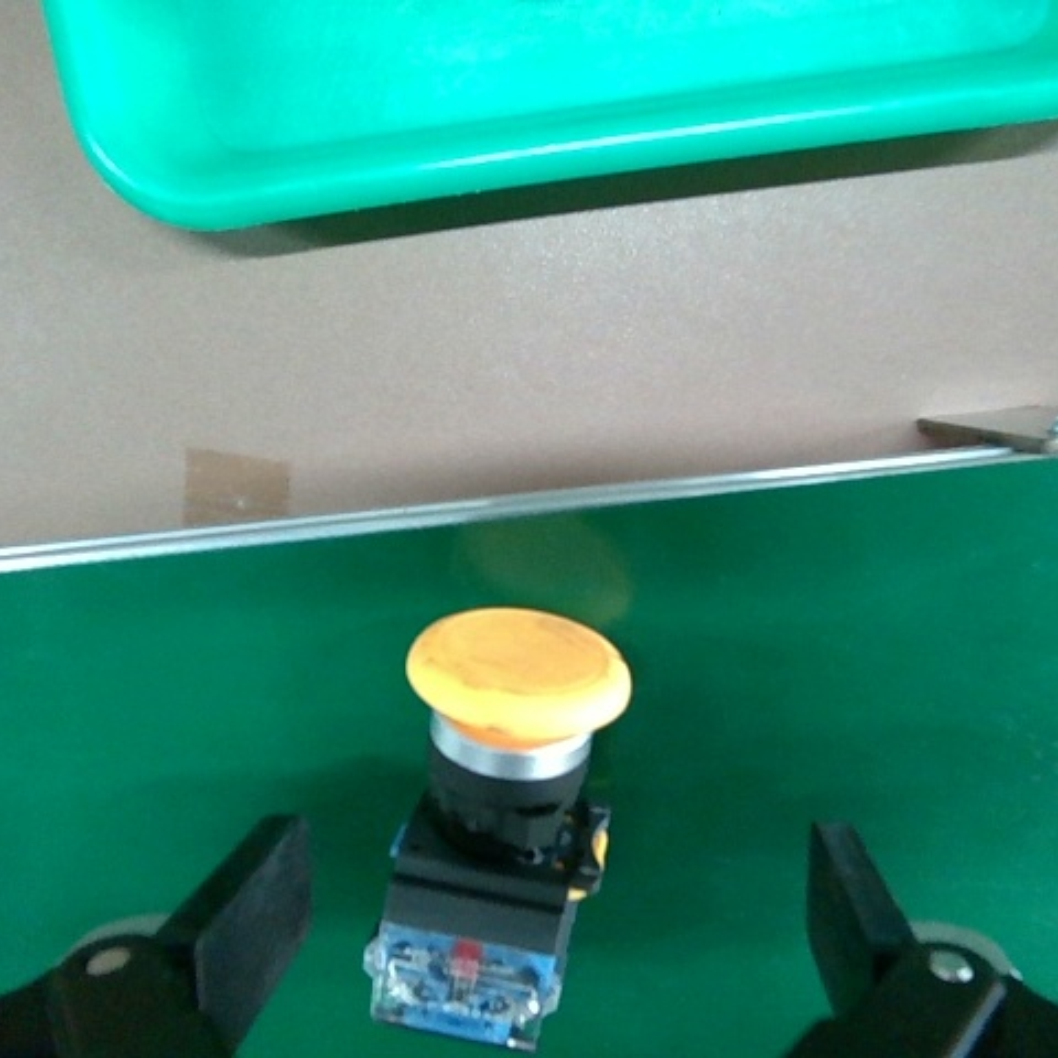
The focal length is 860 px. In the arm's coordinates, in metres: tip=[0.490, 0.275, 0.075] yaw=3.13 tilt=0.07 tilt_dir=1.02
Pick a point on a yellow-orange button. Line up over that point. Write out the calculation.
Yellow-orange button: at (501, 818)
Where the gripper would land: (566, 843)
Error right in the image ≈ -0.010 m
Error up in the image ≈ 0.014 m
Image right, in the arm's axes = (cos(yaw), sin(yaw)) = (cos(3.13), sin(3.13)) = (-1.000, 0.012)
Image up, in the arm's axes = (-sin(yaw), cos(yaw)) = (-0.012, -1.000)
Move = error right * image right + error up * image up = -0.010 * (-1.000, 0.012) + 0.014 * (-0.012, -1.000) = (0.010, -0.014) m
New position = tip + move = (0.490, 0.275) + (0.010, -0.014) = (0.500, 0.261) m
Length of the move = sqrt(0.010^2 + (-0.014)^2) = 0.017 m
Already lined up (within 0.02 m)? 0.017 < 0.02, so yes
